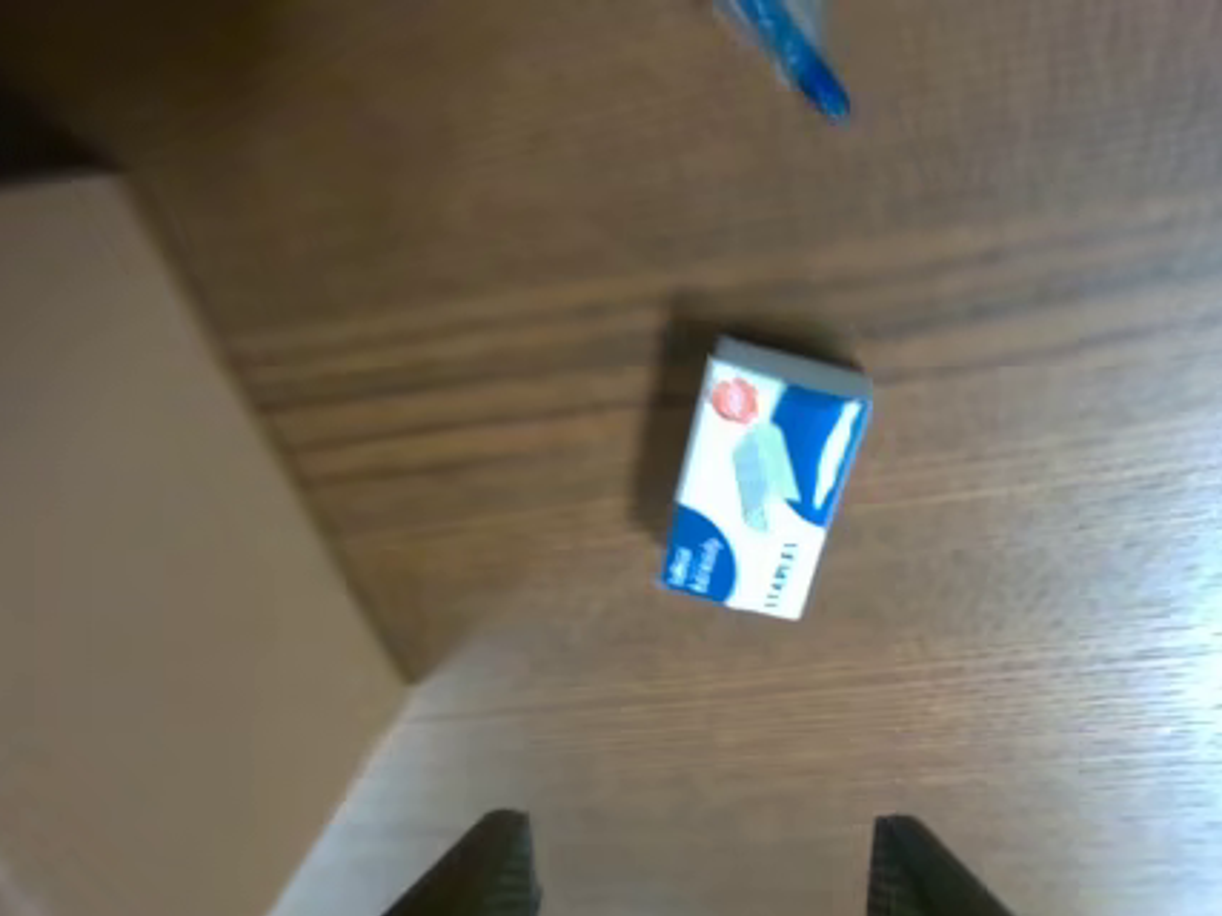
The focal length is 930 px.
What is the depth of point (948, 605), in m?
0.202
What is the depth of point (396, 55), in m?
0.166
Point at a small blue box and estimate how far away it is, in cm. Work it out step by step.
Pixel: (785, 405)
Edges: (686, 462), (836, 500)
Span in the image = √((836 - 686)² + (500 - 462)²) = 155 px
Actual span ≈ 2.9 cm
Distance = focal length · actual span / span in the image = 930 · 2.9 / 155 = 17.4 cm
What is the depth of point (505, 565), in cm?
21.4
